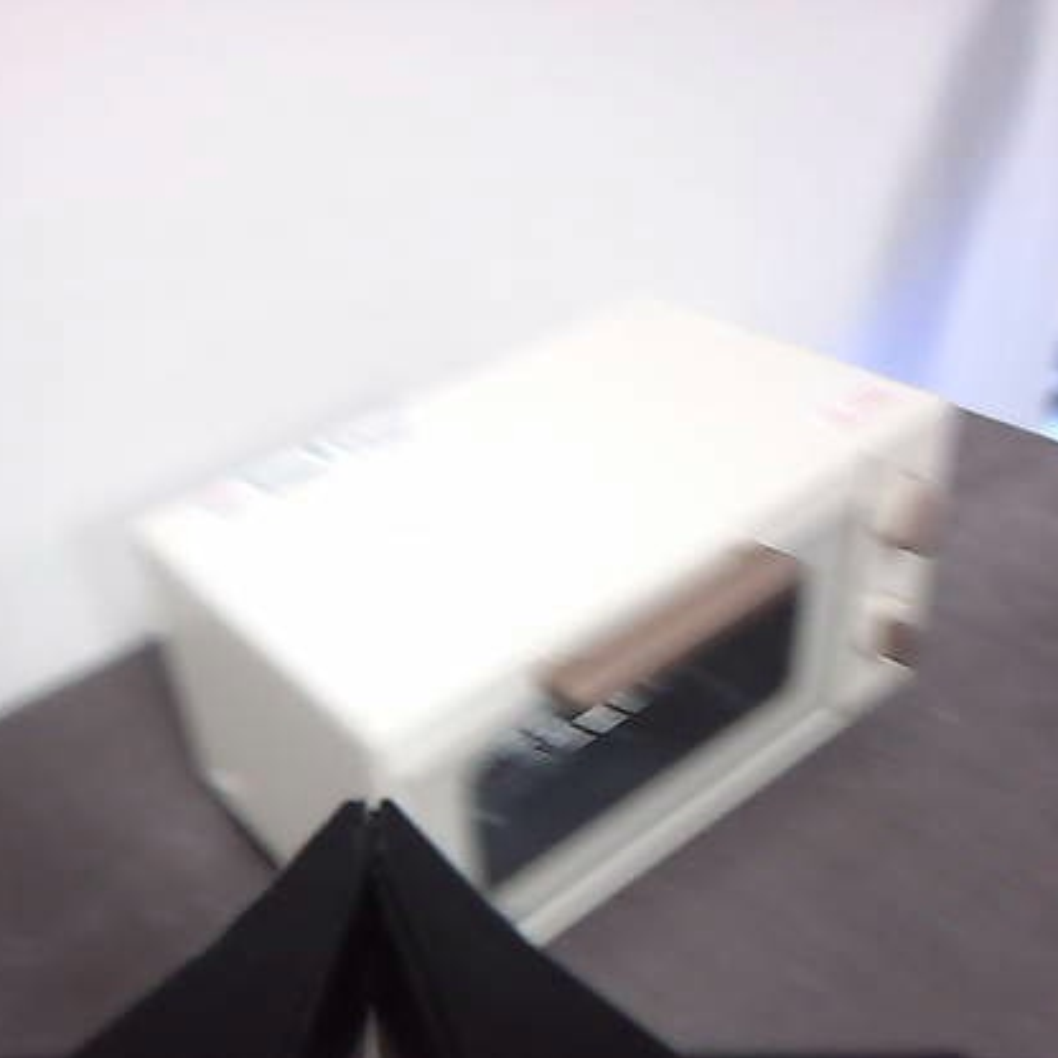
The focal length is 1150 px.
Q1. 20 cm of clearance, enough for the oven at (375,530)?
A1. no

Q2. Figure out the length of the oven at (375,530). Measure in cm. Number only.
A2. 42.3

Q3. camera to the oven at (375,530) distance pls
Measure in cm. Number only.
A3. 53.6

